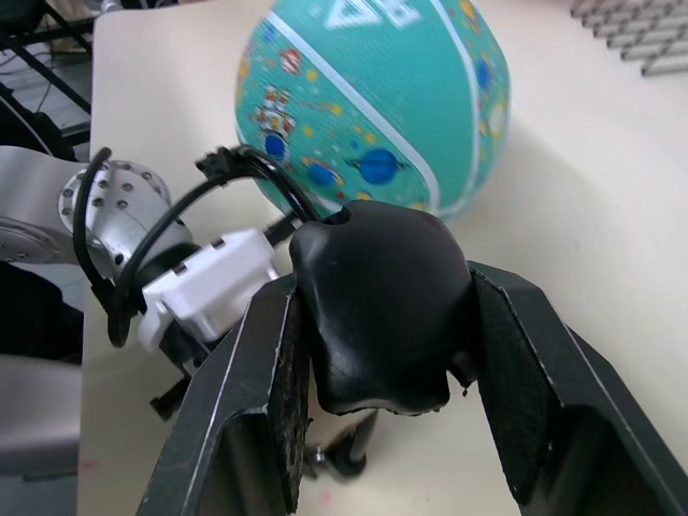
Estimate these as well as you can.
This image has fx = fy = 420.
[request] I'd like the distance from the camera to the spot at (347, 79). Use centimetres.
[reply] 19.9 centimetres
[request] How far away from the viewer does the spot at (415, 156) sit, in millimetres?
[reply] 211 millimetres
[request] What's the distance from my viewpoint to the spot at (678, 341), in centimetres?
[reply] 25.4 centimetres
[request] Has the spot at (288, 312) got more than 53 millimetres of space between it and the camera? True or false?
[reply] true
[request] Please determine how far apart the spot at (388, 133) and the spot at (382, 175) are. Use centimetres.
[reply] 2.2 centimetres
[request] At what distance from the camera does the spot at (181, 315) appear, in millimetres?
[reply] 176 millimetres
